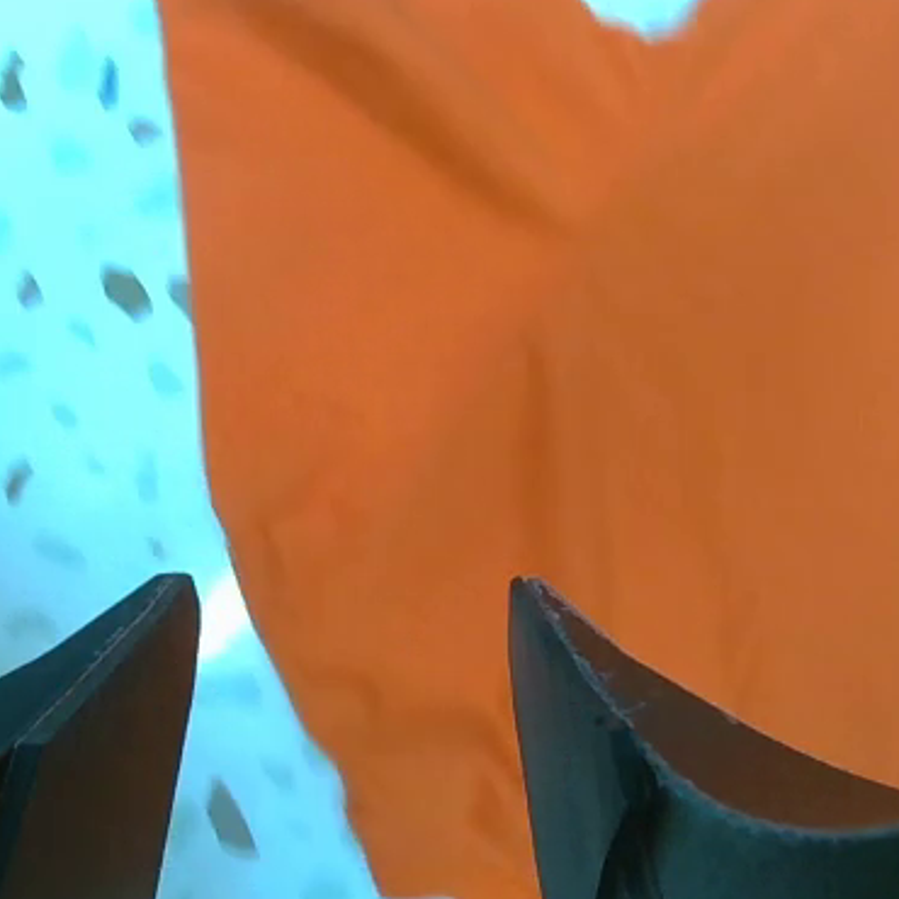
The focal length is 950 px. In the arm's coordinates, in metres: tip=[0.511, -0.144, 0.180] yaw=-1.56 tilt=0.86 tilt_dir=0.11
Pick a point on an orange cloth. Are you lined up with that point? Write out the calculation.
Orange cloth: pixel (744, 331)
Going straight down, the gripper lands at: (424, 521)
Error right in the picture ≈ 0.102 m
Error up in the picture ≈ 0.062 m
Picture right, in the arm's axes = (cos(yaw), sin(yaw)) = (cos(-1.56), sin(-1.56)) = (0.011, -1.000)
Picture up, in the arm's axes = (-sin(yaw), cos(yaw)) = (1.000, 0.011)
Move = error right · picture right + error up · picture up = 0.102 · (0.011, -1.000) + 0.062 · (1.000, 0.011) = (0.063, -0.101) m
New position = tip + move = (0.511, -0.144) + (0.063, -0.101) = (0.574, -0.245) m
Distance to move = √(0.063² + (-0.101)²) = 0.119 m
Lined up (within 0.02 m)? 0.119 ≥ 0.02, so no
